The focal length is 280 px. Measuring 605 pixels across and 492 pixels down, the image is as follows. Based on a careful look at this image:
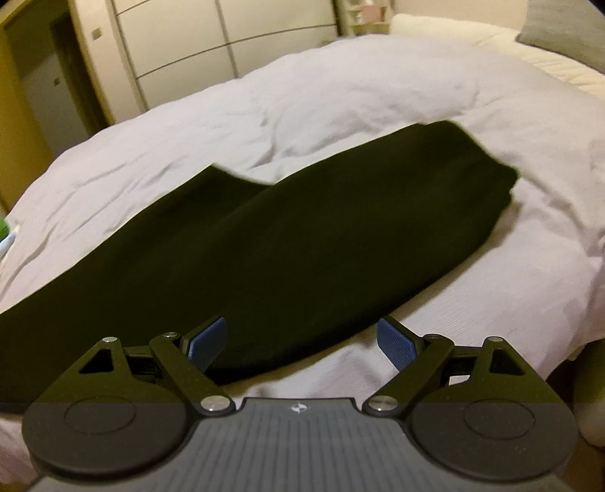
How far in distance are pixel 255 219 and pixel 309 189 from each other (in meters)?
0.059

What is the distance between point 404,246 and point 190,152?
0.463 metres

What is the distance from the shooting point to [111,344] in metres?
0.074

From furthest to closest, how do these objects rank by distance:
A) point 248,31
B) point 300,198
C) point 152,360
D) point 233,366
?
point 248,31, point 300,198, point 233,366, point 152,360

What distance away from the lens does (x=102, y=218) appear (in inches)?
16.10

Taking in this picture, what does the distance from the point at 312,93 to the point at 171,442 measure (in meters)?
0.591

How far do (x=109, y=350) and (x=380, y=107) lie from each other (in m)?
0.470

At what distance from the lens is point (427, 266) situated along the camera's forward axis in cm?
19.8

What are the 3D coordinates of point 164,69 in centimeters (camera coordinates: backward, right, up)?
(-170.1, -108.6, 154.4)

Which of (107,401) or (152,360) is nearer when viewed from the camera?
(107,401)

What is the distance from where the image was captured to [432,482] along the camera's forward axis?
0.106ft

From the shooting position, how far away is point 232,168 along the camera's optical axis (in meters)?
0.414

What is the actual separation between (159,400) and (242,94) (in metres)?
0.852

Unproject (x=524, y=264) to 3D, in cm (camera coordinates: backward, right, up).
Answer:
(-18.4, 19.5, -0.4)

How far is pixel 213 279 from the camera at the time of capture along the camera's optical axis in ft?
0.714

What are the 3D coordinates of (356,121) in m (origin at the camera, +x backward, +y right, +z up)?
(-0.400, 0.093, 0.218)

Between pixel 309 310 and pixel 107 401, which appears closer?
pixel 107 401

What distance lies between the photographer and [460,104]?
0.362m

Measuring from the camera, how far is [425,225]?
0.721 feet

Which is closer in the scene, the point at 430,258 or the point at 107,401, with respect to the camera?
the point at 107,401

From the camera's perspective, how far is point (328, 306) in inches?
7.57

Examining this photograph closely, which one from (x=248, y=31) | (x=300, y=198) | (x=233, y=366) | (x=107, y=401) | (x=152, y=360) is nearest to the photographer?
(x=107, y=401)

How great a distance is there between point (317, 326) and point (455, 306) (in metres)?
0.101
